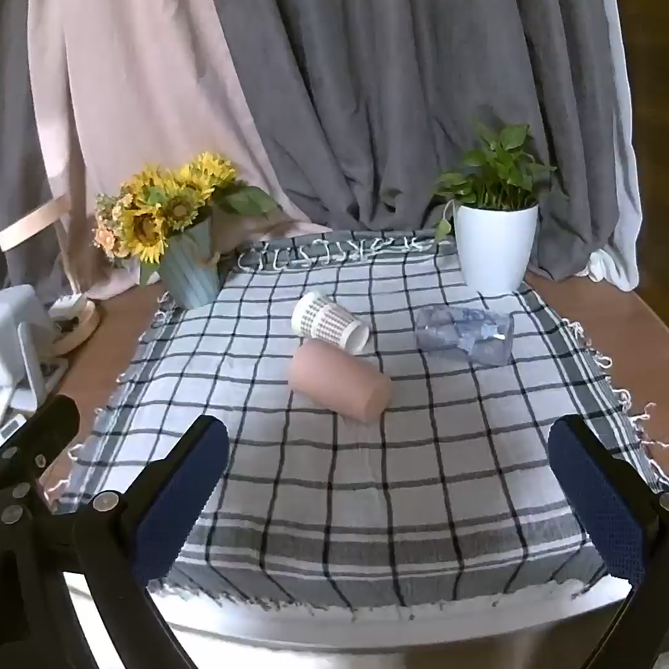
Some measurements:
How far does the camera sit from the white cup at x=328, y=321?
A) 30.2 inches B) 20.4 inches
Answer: B
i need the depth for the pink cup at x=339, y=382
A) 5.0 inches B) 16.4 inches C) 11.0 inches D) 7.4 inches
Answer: B
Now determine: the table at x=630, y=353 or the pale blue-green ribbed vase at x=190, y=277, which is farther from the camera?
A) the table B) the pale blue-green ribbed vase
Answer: B
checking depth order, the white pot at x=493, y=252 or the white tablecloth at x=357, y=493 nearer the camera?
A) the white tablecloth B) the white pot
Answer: A
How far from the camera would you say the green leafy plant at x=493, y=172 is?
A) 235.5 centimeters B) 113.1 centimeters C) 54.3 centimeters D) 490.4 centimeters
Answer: C
